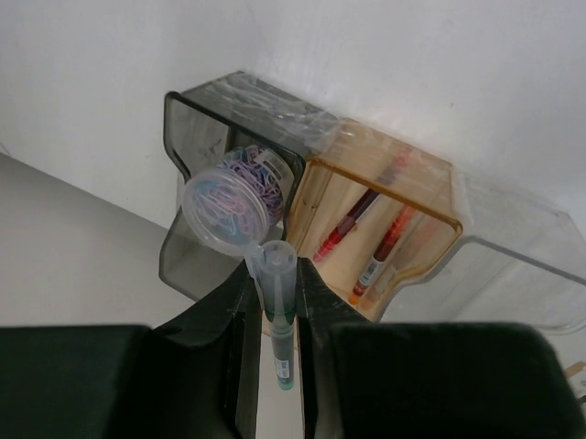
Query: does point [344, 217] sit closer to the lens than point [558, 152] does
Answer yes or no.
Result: No.
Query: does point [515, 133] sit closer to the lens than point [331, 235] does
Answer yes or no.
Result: Yes.
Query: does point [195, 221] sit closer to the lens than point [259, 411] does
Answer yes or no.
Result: Yes.
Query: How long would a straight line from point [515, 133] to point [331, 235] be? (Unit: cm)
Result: The distance of point [515, 133] from point [331, 235] is about 13.0 cm.
